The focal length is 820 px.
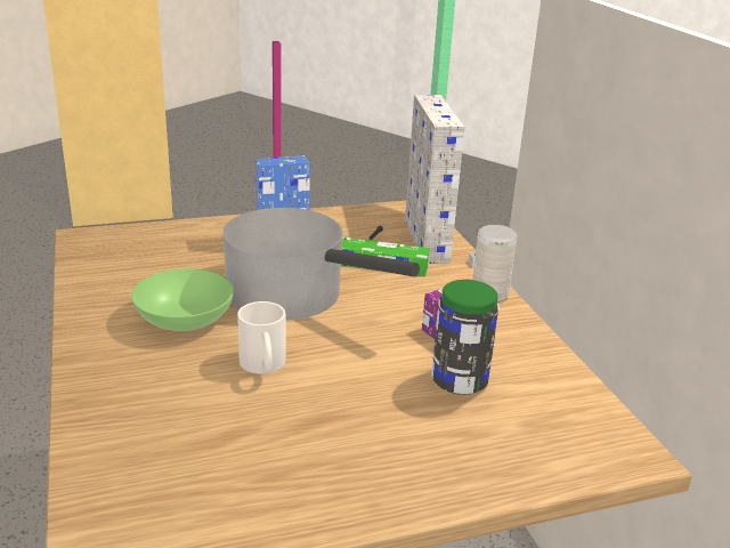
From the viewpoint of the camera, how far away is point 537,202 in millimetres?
1804

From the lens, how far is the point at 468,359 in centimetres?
114.4

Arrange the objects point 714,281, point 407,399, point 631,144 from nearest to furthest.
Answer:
point 407,399 < point 714,281 < point 631,144

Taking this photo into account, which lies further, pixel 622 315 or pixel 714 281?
pixel 622 315

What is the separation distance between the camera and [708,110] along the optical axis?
4.161ft

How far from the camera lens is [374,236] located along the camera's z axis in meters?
1.625

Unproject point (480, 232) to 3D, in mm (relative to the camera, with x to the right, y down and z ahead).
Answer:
(196, -71, 1388)

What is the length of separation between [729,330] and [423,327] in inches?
18.70

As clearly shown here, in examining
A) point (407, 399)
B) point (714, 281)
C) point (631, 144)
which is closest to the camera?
point (407, 399)

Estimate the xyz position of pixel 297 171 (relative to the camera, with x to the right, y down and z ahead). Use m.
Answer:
(-0.123, -0.185, 1.484)

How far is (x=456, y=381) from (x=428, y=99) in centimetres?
62.6

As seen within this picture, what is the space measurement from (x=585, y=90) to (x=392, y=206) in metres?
0.464

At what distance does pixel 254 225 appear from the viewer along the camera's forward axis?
1450 millimetres

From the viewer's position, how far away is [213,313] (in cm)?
126.2

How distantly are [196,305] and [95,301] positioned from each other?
170 millimetres

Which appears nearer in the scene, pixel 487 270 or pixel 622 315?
pixel 487 270

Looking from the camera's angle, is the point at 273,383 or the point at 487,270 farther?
the point at 487,270

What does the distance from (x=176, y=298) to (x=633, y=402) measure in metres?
0.861

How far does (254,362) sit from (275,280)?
0.161 m

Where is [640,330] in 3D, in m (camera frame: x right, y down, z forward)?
(0.503, 0.103, 1.495)

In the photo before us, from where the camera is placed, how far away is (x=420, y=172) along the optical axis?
1.545m

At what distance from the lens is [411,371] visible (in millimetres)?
1226

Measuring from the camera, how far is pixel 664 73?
1.358 meters
